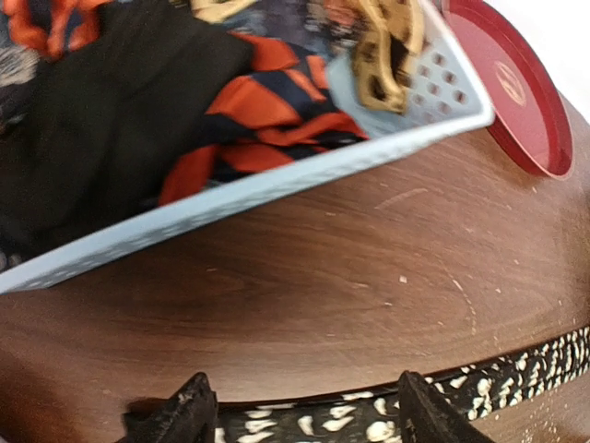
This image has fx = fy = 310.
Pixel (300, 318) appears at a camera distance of 18.2 centimetres.
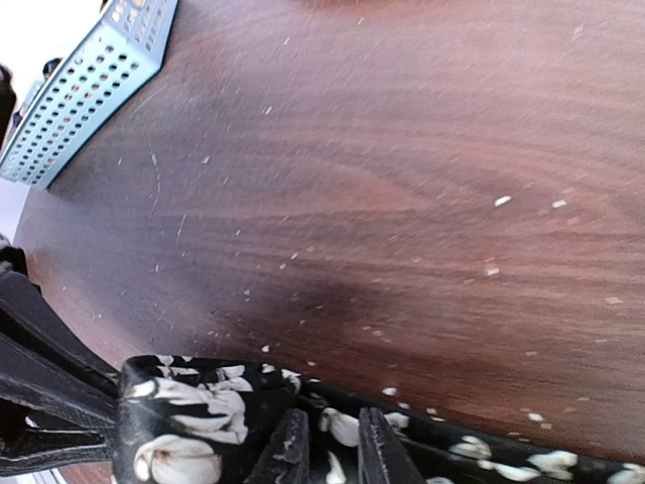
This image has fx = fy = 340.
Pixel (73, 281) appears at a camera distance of 23.8 centimetres.
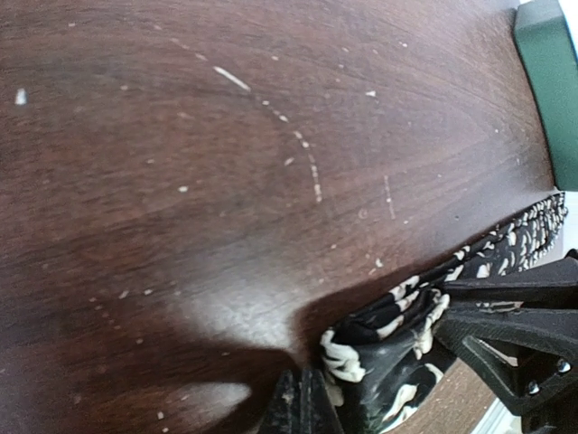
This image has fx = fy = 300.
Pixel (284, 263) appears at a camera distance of 9.4 centimetres.
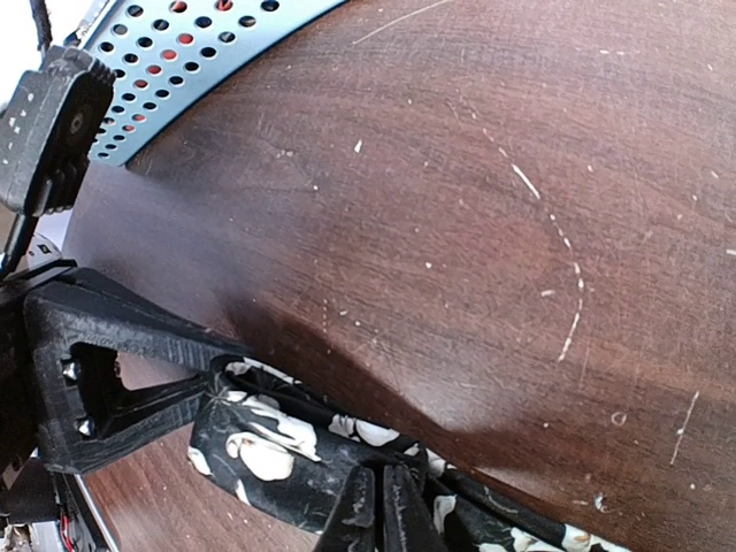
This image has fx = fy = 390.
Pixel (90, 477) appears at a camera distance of 21.7 centimetres.
